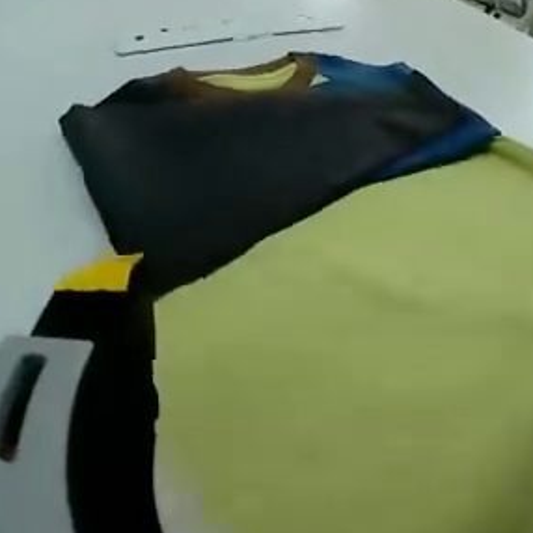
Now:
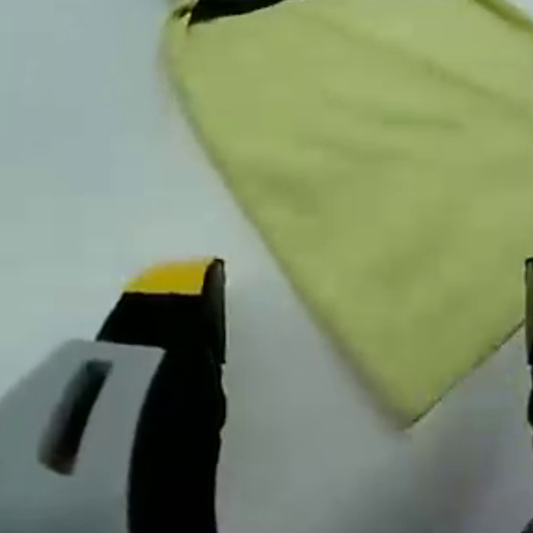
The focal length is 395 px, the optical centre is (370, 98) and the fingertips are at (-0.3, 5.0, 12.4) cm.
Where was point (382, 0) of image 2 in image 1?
[387, 198]
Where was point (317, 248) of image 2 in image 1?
out of view
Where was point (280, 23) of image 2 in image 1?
[256, 279]
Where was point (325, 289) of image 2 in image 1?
out of view
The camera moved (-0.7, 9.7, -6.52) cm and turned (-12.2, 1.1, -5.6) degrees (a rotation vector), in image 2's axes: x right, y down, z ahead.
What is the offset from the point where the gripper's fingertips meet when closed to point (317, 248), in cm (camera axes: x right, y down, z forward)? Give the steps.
Match in image 1: out of view, so can't triangulate
Depth by eye ≈ 15.2 cm
Right of the camera ≈ -2.2 cm
Down from the camera ≈ 6.1 cm
From the fingertips = (right, down, depth) − fingertips = (-2.2, 6.1, 15.2) − (-0.3, 5.0, 12.4) = (-1.9, 1.1, 2.8) cm
Between the fingers? no
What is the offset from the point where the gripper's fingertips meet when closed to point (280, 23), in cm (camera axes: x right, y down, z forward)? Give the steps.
Match in image 1: (256, 279)
Lens distortion: too large to triangulate
Depth by eye ≈ 25.2 cm
Right of the camera ≈ -5.9 cm
Down from the camera ≈ -5.0 cm
From the fingertips = (right, down, depth) − fingertips = (-5.9, -5.0, 25.2) − (-0.3, 5.0, 12.4) = (-5.6, -10.0, 12.8) cm
Between the fingers? no
